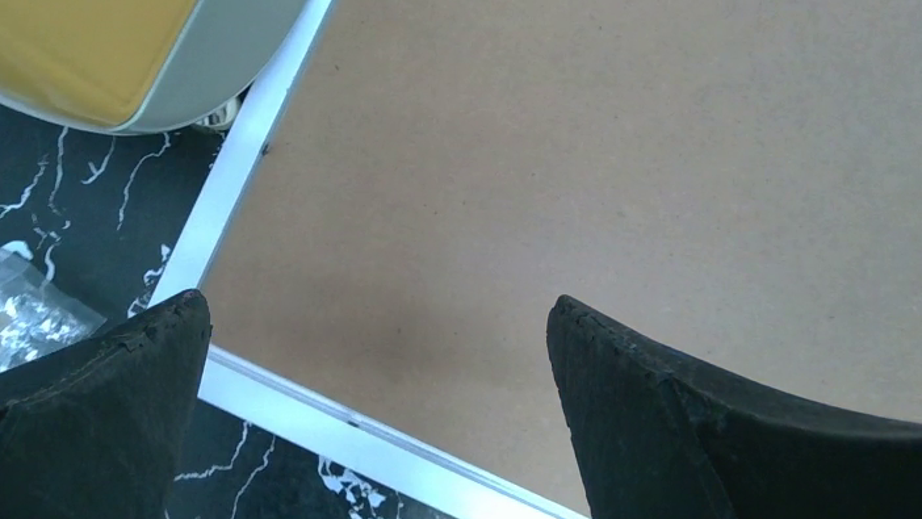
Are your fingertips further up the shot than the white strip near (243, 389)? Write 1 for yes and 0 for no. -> 1
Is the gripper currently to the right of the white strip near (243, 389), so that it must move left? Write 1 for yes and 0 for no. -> 1
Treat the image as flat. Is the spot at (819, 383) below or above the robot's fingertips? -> Below
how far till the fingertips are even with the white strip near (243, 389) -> Around 1.3 cm
